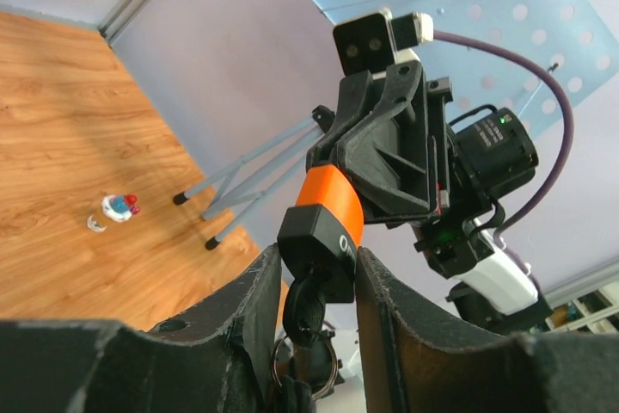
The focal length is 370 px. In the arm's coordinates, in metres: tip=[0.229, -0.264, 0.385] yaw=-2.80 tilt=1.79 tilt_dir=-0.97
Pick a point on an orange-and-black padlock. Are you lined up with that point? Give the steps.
Orange-and-black padlock: at (326, 206)
Where the gripper would land if lowered straight down: (318, 253)
Error right in the picture ≈ -0.013 m (measured parallel to the ground, though from here the point appears right of the landing spot)
Error up in the picture ≈ 0.003 m
Picture right, in the arm's axes = (cos(yaw), sin(yaw)) = (cos(-2.80), sin(-2.80)) = (-0.942, -0.335)
Picture up, in the arm's axes = (-sin(yaw), cos(yaw)) = (0.335, -0.942)
Move = error right · picture right + error up · picture up = -0.013 · (-0.942, -0.335) + 0.003 · (0.335, -0.942) = (0.013, 0.002) m
New position = tip + move = (0.229, -0.264) + (0.013, 0.002) = (0.242, -0.262) m
Length of the move = √(0.013² + 0.002²) = 0.013 m
Lined up (within 0.02 m)? 0.013 < 0.02, so yes
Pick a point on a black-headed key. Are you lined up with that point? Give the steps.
Black-headed key: at (303, 308)
Where the gripper would land if lowered straight down: (318, 253)
Error right in the picture ≈ 0.001 m
Error up in the picture ≈ -0.025 m
Picture right, in the arm's axes = (cos(yaw), sin(yaw)) = (cos(-2.80), sin(-2.80)) = (-0.942, -0.335)
Picture up, in the arm's axes = (-sin(yaw), cos(yaw)) = (0.335, -0.942)
Move = error right · picture right + error up · picture up = 0.001 · (-0.942, -0.335) + (-0.025) · (0.335, -0.942) = (-0.009, 0.023) m
New position = tip + move = (0.229, -0.264) + (-0.009, 0.023) = (0.220, -0.241) m
Length of the move = √((-0.009)² + 0.023²) = 0.025 m
Lined up (within 0.02 m)? 0.025 ≥ 0.02, so no
